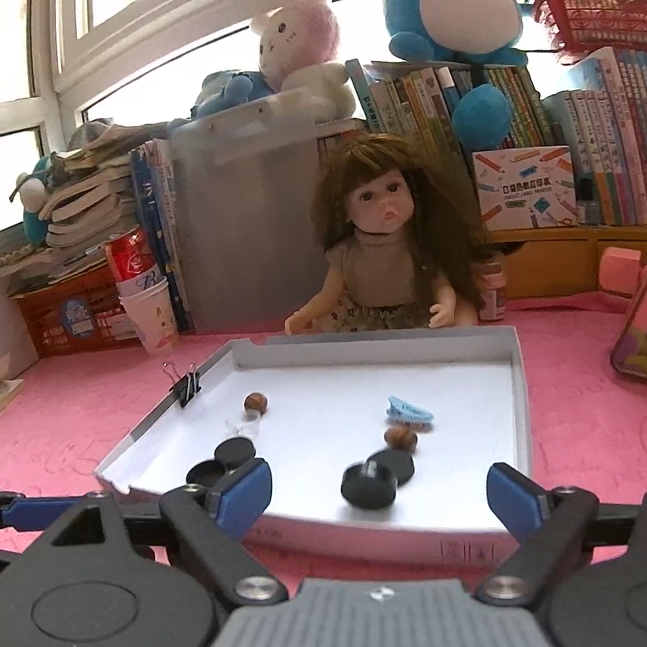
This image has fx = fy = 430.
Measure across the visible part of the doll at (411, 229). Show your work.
True size ≈ 17.9 cm
Edges: (316, 234), (481, 227)
Apparent size = √((481 − 316)² + (234 − 227)²) = 165 px
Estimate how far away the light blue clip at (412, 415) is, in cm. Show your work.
True size ≈ 3.4 cm
Edges: (389, 406), (429, 423)
Apparent size = √((429 − 389)² + (423 − 406)²) = 43 px
Depth = focal length × true size / apparent size = 430 × 3.4 / 43 = 34.0 cm
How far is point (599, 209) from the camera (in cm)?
44.0
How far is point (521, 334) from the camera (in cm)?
43.6
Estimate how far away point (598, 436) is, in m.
0.277
